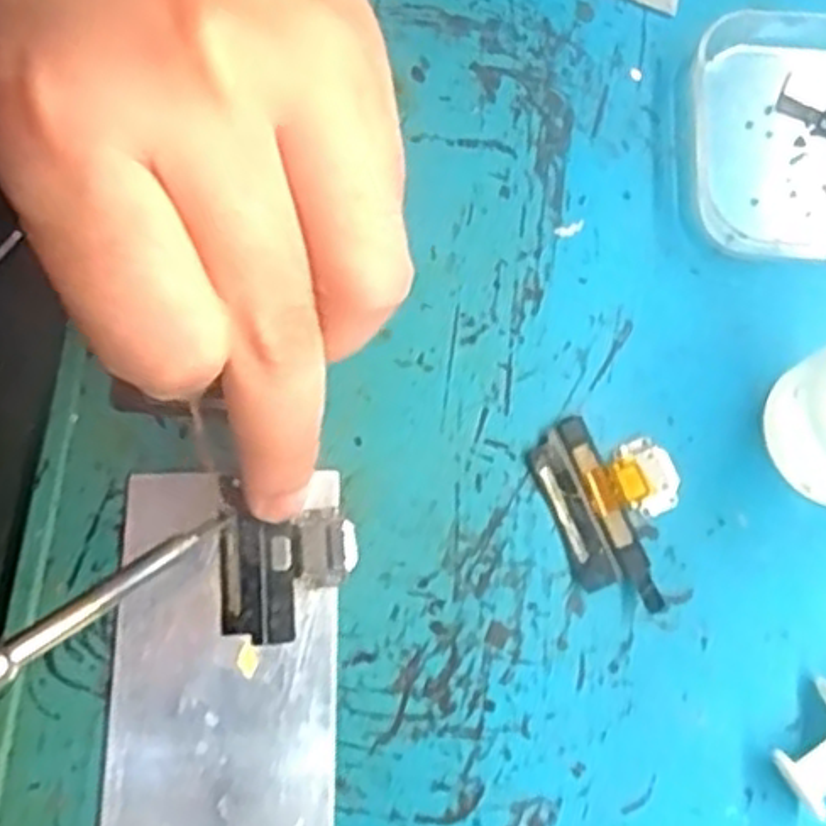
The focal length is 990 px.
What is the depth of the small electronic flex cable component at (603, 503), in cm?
21.7
